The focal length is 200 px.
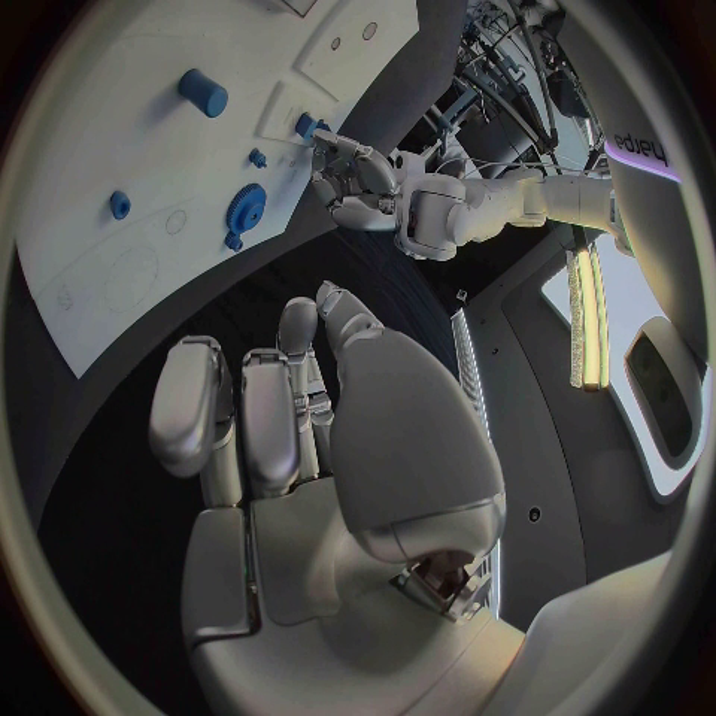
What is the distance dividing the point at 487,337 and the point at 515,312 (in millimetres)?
424

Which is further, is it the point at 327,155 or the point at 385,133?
the point at 385,133

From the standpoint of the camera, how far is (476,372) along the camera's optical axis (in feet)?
6.245

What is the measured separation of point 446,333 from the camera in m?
2.293

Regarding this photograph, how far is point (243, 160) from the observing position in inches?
6.19

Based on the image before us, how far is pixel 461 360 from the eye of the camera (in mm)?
2156

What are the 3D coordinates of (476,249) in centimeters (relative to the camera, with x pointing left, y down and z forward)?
(-165.8, -114.2, 223.7)

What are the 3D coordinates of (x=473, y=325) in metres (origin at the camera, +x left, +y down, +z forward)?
(-1.528, -0.310, 2.252)

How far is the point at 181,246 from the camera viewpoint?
15.9 cm

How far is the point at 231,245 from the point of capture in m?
0.227

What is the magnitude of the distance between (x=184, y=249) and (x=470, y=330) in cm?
268.0

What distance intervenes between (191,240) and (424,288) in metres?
2.389

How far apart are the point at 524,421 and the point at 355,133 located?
185.9 centimetres

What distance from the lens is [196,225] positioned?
0.531 ft

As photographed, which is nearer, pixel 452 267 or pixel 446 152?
pixel 446 152

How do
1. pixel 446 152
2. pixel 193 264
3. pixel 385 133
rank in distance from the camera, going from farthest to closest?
1. pixel 446 152
2. pixel 385 133
3. pixel 193 264

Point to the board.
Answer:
(136, 196)

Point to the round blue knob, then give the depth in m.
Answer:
(243, 208), 0.200 m

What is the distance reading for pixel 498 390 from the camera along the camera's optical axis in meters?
1.585
